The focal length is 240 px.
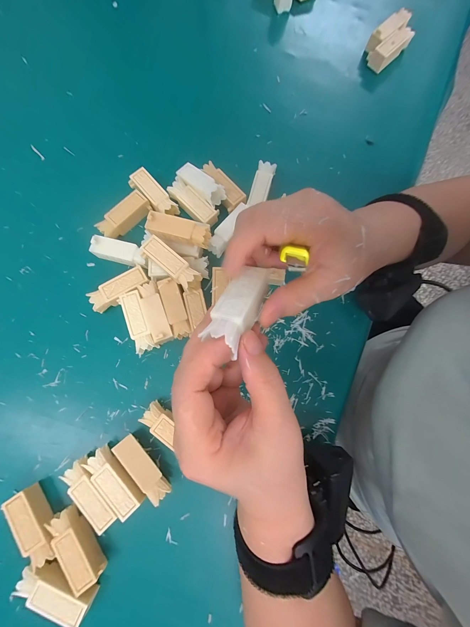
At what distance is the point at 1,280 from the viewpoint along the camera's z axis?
26.6 cm

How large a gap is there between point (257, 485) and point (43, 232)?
330mm

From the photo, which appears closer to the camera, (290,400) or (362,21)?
(290,400)

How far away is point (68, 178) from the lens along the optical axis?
0.961ft

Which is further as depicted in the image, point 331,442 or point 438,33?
point 438,33

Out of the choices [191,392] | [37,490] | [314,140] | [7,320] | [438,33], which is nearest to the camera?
[191,392]

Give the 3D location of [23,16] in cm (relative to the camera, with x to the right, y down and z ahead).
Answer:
(-29.0, -40.8, 33.6)

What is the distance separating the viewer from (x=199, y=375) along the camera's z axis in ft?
0.402

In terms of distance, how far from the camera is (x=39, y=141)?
29.9 centimetres

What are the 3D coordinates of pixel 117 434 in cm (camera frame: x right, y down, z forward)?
(-11.5, 11.8, 23.9)

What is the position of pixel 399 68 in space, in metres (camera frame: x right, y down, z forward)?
(0.226, -0.336, 0.335)

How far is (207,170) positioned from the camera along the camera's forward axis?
0.277 meters

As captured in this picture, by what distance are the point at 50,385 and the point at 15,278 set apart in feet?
0.412

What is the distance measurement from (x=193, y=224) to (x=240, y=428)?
190 mm

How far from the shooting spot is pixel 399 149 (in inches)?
12.06

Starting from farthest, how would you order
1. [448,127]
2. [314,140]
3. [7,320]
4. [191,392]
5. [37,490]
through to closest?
[448,127] → [314,140] → [7,320] → [37,490] → [191,392]

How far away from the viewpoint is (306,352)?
258 mm

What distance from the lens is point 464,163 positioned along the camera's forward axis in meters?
1.117

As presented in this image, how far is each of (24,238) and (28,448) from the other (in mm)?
222

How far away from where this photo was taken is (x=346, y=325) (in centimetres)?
26.4

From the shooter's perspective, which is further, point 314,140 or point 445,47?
point 445,47

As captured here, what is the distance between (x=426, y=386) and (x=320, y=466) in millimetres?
116

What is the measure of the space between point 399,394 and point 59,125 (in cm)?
48.6
